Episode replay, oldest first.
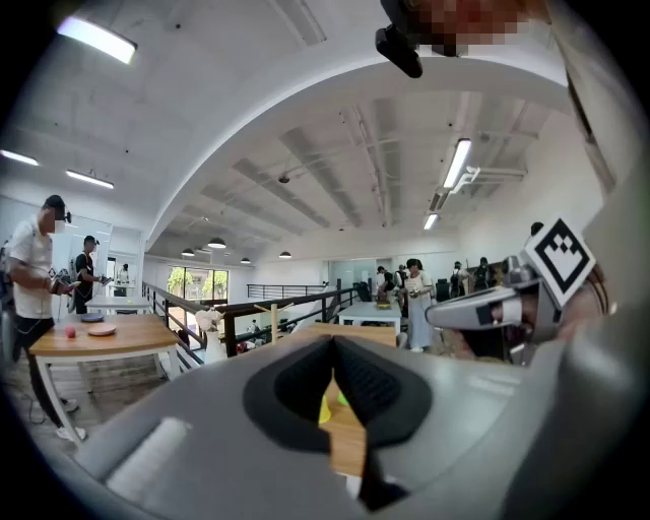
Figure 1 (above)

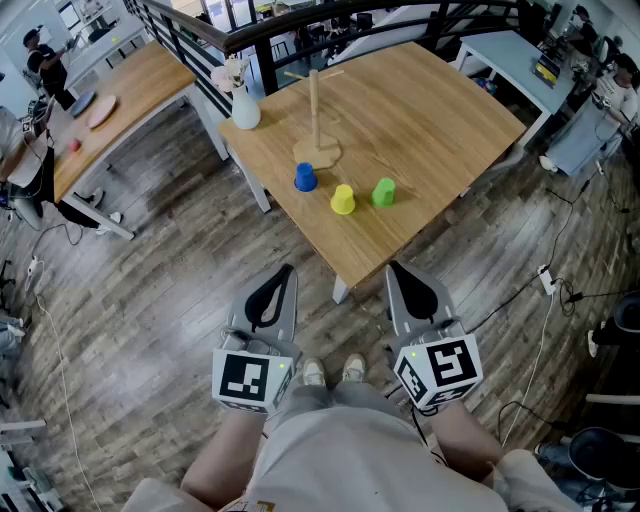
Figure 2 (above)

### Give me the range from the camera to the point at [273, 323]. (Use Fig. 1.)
0.53 m

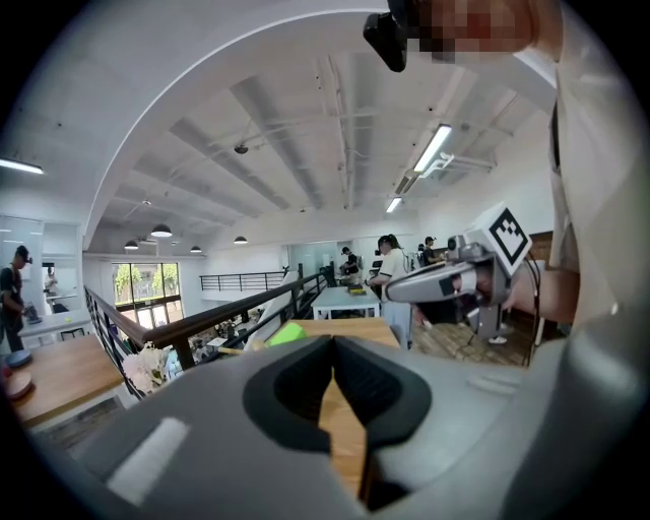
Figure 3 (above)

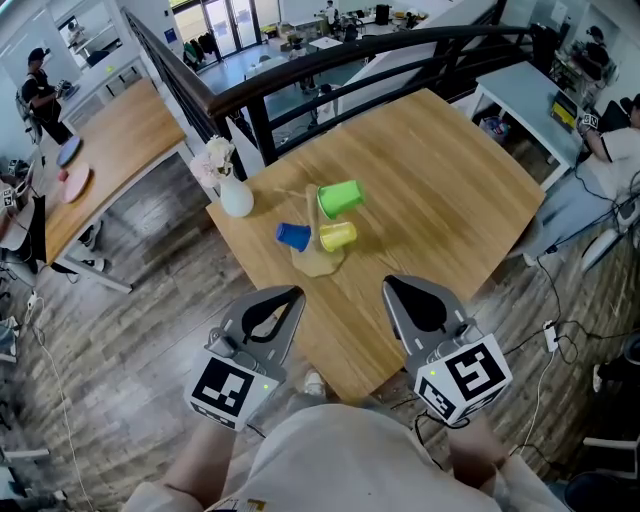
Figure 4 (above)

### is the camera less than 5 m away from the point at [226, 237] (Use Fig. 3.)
nope

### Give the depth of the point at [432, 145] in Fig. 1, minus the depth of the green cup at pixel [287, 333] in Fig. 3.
1.82 m

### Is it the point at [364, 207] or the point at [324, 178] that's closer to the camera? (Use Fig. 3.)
the point at [324, 178]

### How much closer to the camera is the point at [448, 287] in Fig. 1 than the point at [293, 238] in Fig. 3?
1.50 m

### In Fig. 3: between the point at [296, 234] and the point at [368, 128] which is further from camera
the point at [296, 234]

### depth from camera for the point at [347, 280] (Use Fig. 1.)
6.59 m

